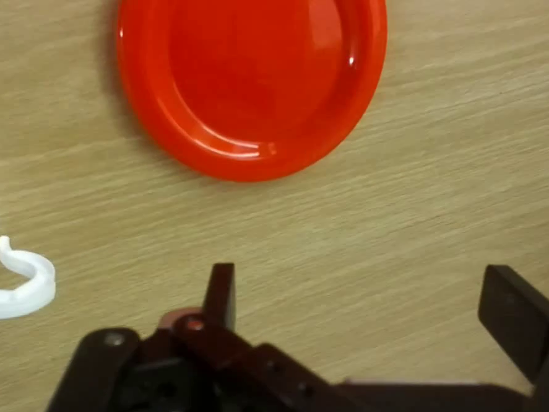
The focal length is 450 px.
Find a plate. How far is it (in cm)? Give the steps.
Position in the image: (252, 74)
Edge pixels: (123, 91), (374, 91)
Size in pixels = 374 - 123 = 251 px
True size: about 13.2 cm
Depth = focal length * true size / size in pixels = 450 * 13.2 / 251 = 23.7 cm
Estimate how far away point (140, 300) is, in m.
0.274
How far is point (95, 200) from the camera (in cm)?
23.9
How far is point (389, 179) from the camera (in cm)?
29.2
